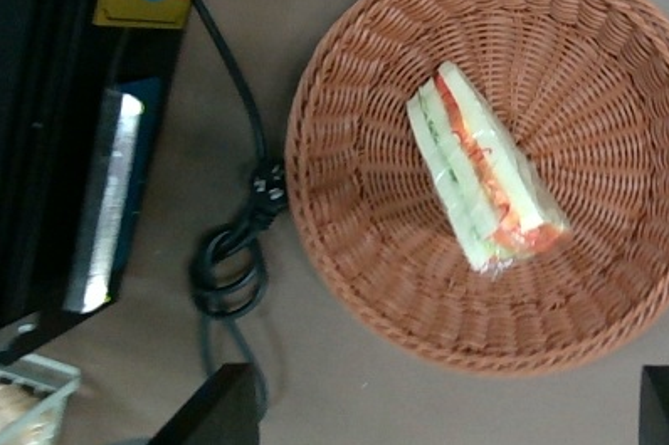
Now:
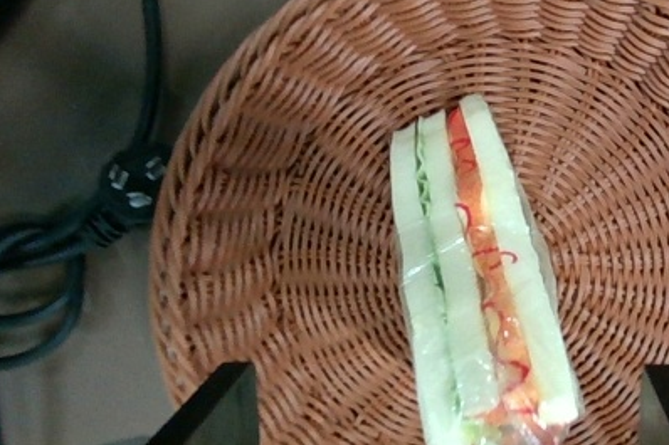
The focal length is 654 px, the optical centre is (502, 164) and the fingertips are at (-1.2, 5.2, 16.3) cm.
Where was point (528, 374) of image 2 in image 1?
[509, 208]
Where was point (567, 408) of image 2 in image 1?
[535, 219]
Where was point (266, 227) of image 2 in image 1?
[354, 185]
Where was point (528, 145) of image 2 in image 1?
[492, 80]
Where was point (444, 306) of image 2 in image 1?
[459, 189]
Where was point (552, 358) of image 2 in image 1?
[520, 197]
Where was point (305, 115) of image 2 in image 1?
[351, 109]
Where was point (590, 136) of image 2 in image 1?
[529, 61]
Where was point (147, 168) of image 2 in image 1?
[273, 174]
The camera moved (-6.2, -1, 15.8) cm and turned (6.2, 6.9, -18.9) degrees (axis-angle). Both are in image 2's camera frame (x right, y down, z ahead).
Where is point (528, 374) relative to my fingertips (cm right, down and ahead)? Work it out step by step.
In image 1: (509, 208)
Lens distortion: small
With the camera's turn undone = (509, 208) rotated by (-6.2, -6.9, 18.9) degrees = (404, 266)
Parallax in x = 404 - 528 = -124 px
Pixels from centre = 404 - 502 = -98 px
Depth = (focal length * move right - pixels from centre * move ahead) / parallax = (654 * (-6.2) - (-98) * 15.8) / (-124) = (-4054.8 - (-1548.4)) / (-124) = -2506.4 / (-124) = 20.2 cm
Right of the camera = (x - centre x) * depth / focal length = (528 - 502) * 20.2 / 654 = 0.8 cm
Down from the camera = (y - centre y) * depth / focal length = (374 - 164) * 20.2 / 654 = 6.5 cm
From the fingertips = (right, down, depth) - fingertips = (0.8, 6.5, 20.2) - (-1.2, 5.2, 16.3) = (2.0, 1.3, 3.9) cm
If I closed now, would that point be between the fingertips? no
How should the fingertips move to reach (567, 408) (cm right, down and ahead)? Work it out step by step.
In image 1: (535, 219)
Lens distortion: small
With the camera's turn undone = (535, 219) rotated by (-6.2, -6.9, 18.9) degrees = (426, 285)
Parallax in x = 426 - 567 = -141 px
Pixels from centre = 426 - 502 = -76 px
Depth = (focal length * move right - pixels from centre * move ahead) / parallax = (654 * (-6.2) - (-76) * 15.8) / (-141) = (-4054.8 - (-1200.8)) / (-141) = -2854 / (-141) = 20.2 cm
Right of the camera = (x - centre x) * depth / focal length = (567 - 502) * 20.2 / 654 = 2.0 cm
Down from the camera = (y - centre y) * depth / focal length = (408 - 164) * 20.2 / 654 = 7.5 cm
From the fingertips = (right, down, depth) - fingertips = (2.0, 7.5, 20.2) - (-1.2, 5.2, 16.3) = (3.2, 2.3, 3.9) cm
If I closed now, would that point be between the fingertips? no
